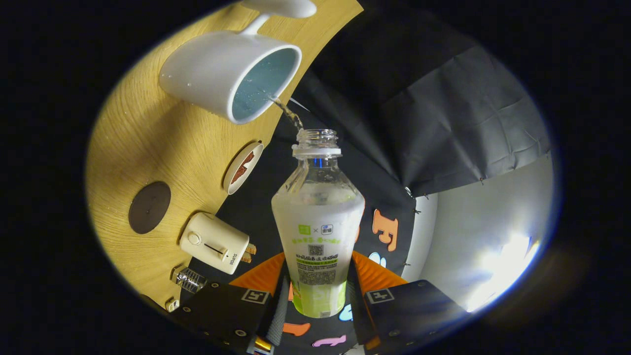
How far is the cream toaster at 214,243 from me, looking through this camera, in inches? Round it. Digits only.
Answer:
10
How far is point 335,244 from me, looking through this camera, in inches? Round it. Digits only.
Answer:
3
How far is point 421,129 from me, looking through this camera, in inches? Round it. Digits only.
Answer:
29
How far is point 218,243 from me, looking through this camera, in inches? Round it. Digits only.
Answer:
10
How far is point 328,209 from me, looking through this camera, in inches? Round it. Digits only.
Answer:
3
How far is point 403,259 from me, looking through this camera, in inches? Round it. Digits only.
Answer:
40
